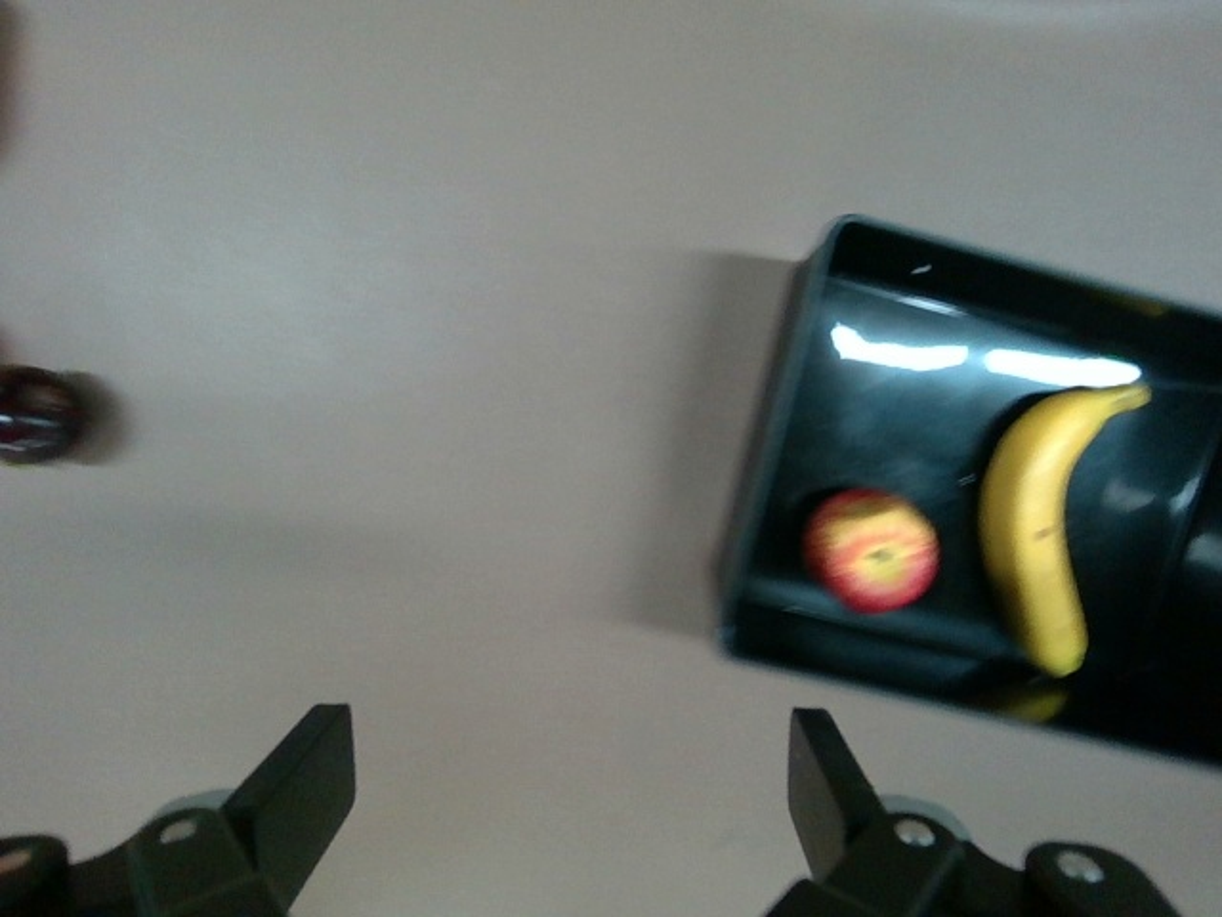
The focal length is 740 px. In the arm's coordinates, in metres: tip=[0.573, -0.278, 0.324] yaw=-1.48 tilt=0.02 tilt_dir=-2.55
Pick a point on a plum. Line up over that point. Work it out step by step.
Plum: at (35, 411)
Spot straight below the gripper: (597, 509)
Error right in the image ≈ -0.329 m
Error up in the image ≈ 0.072 m
Image right, in the arm's axes = (cos(yaw), sin(yaw)) = (cos(-1.48), sin(-1.48)) = (0.091, -0.996)
Image up, in the arm's axes = (-sin(yaw), cos(yaw)) = (0.996, 0.091)
Move = error right · image right + error up · image up = -0.329 · (0.091, -0.996) + 0.072 · (0.996, 0.091) = (0.042, 0.334) m
Target = tip + move = (0.573, -0.278) + (0.042, 0.334) = (0.615, 0.056) m
Length of the move = √(0.042² + 0.334²) = 0.337 m
Lined up before moving (within 0.02 m)? 0.337 ≥ 0.02, so no
